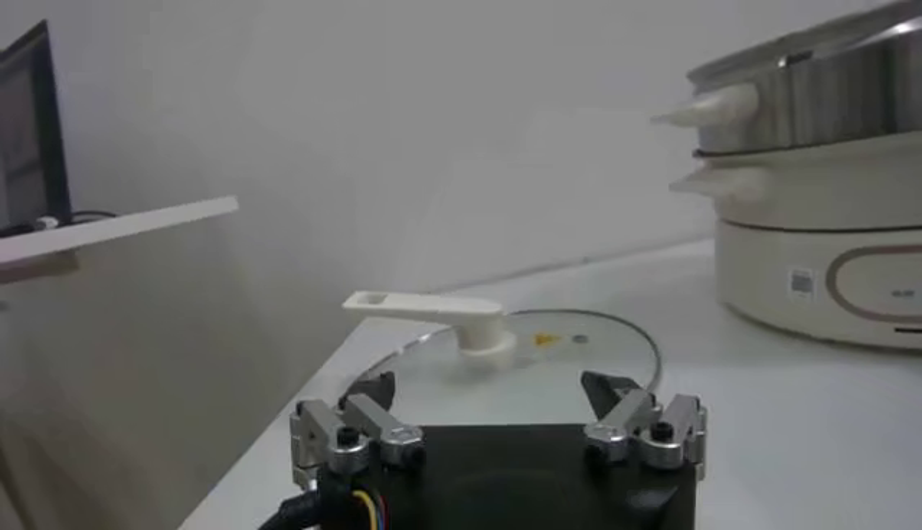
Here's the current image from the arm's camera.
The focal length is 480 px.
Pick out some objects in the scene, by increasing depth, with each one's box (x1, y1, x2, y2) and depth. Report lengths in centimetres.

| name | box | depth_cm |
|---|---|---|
| stainless steel steamer pot | [676, 1, 922, 157] | 28.6 |
| white electric cooker | [657, 1, 922, 349] | 31.1 |
| white wall shelf | [0, 196, 239, 265] | 36.3 |
| glass pot lid | [359, 310, 661, 425] | 44.8 |
| black monitor | [0, 22, 72, 229] | 62.6 |

